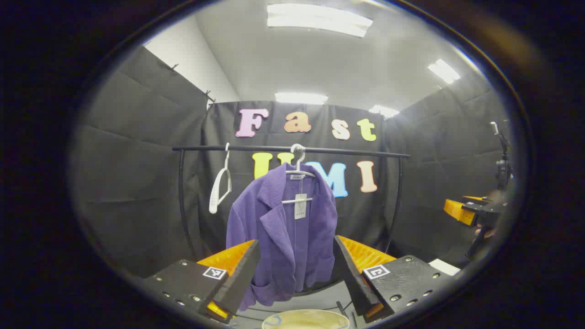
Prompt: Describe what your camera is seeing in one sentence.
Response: Through a round fisheye view, a purple jacket on a white hanger hangs from a dark rail in front of black curtains with colourful letters on them, with my two gripper fingers reaching in from below.

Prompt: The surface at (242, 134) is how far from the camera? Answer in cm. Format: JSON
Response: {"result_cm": 124.1}

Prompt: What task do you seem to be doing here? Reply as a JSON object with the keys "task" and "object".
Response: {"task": "handling clothing on a hanging rail, perhaps hanging it up or taking it down", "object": "purple jacket on a white hanger"}

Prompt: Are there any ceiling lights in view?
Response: Yes, several are lit.

